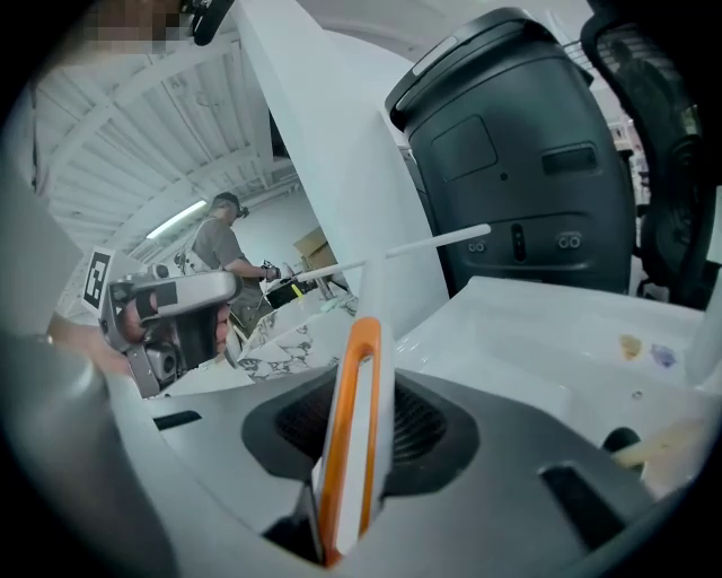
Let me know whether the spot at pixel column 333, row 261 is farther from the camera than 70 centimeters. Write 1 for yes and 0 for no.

1

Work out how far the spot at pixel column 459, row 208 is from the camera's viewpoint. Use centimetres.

39.9

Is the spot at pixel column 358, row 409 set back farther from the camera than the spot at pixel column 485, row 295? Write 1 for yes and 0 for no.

0

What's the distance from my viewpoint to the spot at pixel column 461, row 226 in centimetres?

42.2

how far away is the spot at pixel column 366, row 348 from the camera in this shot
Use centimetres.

9.4

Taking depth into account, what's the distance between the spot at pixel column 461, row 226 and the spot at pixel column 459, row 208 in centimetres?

5.1

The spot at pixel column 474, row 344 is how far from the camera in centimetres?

25.2

